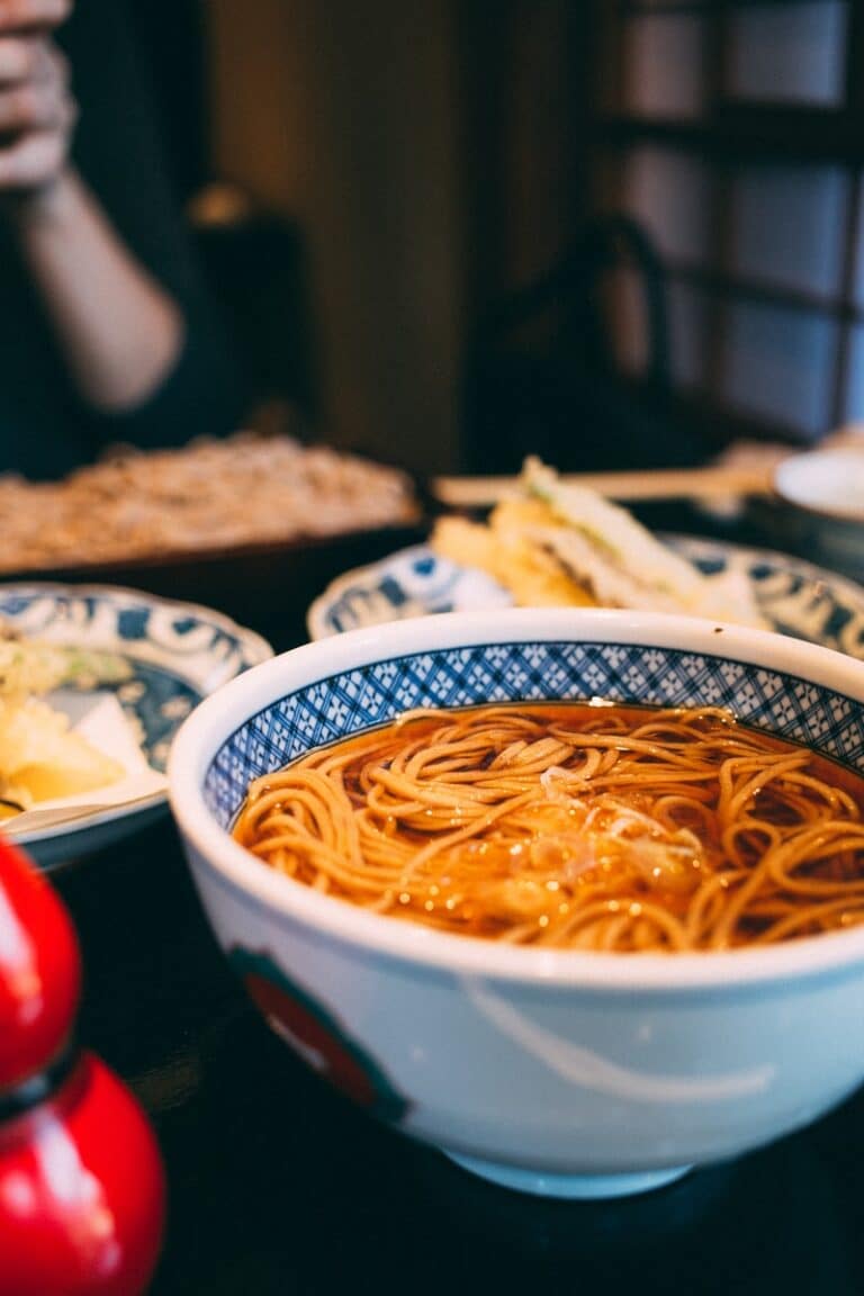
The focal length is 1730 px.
<question>please estimate depth for the bowl foot at pixel x=569, y=1181
Measure in cm.</question>
<answer>It's about 47.2 cm away.</answer>
<question>If I'm looking through this camera, how far away is the chopstick at pixel x=615, y=485? Measure in cm.</question>
<answer>That's 94.4 cm.</answer>
<question>How far is the spot at x=763, y=674 beyond the spot at x=783, y=1095 as seen from the camera? Measure in cm.</question>
<answer>Depth difference is 9.3 cm.</answer>
<question>I need the depth offset of the spot at x=685, y=860 relative to the spot at x=425, y=982, please. Measure in cm.</question>
<answer>7.6 cm behind.</answer>
